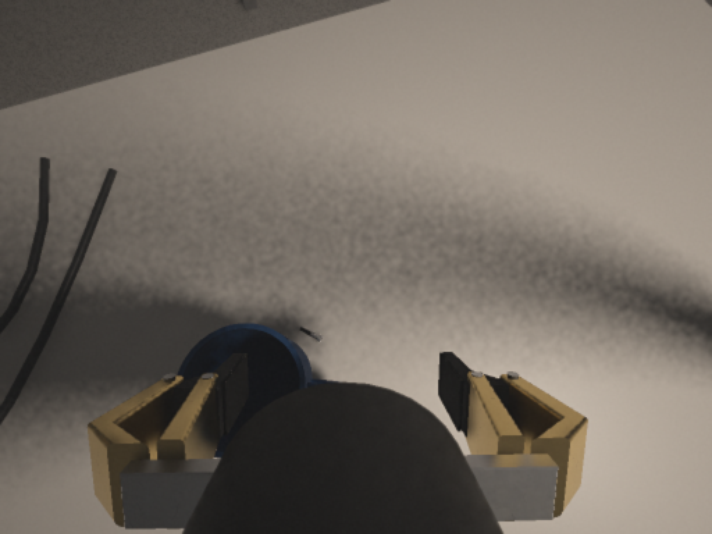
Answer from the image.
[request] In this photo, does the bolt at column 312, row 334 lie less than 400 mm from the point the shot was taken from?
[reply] yep
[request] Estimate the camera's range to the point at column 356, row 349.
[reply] 270 mm
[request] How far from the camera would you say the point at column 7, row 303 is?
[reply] 258 mm
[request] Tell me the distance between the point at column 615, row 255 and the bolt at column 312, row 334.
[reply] 296 mm
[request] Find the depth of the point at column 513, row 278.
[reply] 300 mm
